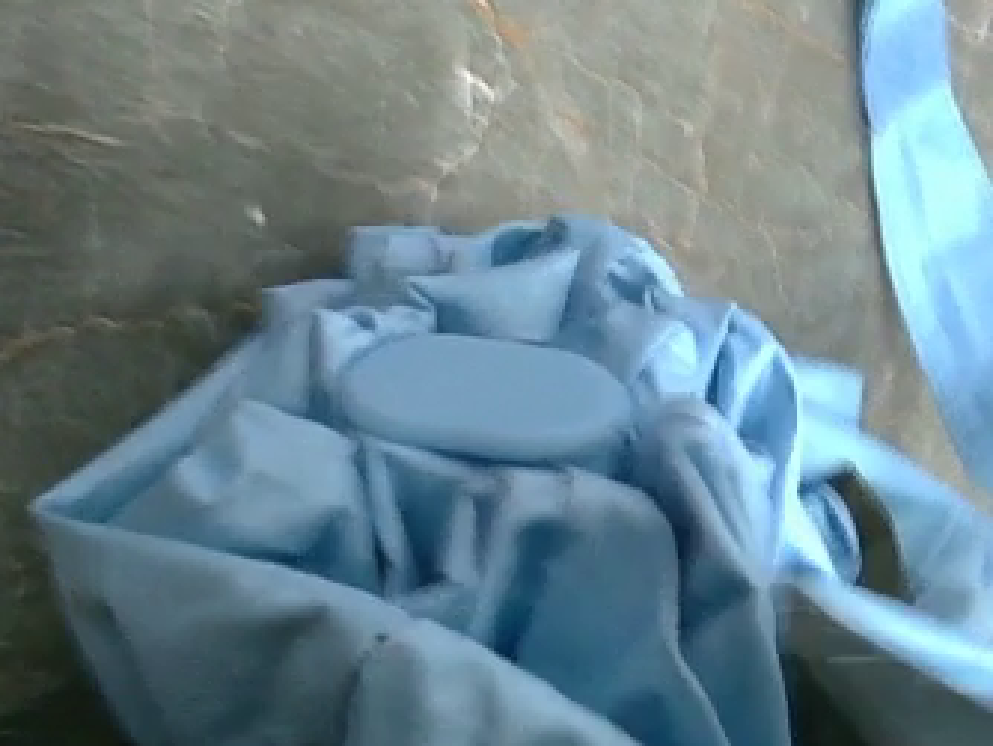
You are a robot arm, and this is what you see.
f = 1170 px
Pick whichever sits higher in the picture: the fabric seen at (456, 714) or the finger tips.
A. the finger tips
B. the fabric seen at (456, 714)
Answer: A
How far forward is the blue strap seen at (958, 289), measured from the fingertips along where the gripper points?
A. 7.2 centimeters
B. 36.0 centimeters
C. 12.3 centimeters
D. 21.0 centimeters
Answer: C
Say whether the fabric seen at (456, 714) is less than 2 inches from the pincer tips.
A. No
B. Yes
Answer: A
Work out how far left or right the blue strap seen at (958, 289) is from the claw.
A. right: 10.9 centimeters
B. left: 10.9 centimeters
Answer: A
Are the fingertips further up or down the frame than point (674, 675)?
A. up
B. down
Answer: A
